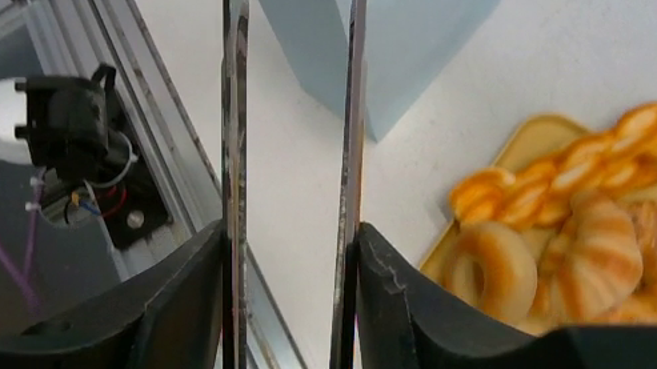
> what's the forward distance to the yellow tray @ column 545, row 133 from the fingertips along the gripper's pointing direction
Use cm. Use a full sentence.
Projected onto the approach axis, the distance from the fingertips to the yellow tray @ column 545, row 133 comes to 27.0 cm.
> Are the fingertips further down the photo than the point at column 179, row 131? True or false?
True.
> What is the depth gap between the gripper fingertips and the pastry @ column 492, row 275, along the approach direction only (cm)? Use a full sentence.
The axial distance from the jaws to the pastry @ column 492, row 275 is 11.7 cm.
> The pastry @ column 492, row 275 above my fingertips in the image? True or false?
False.
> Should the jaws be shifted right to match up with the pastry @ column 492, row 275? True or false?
true
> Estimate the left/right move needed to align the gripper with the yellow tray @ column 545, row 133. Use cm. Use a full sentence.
Taken left-right from the claw, the yellow tray @ column 545, row 133 is located 23.0 cm right.
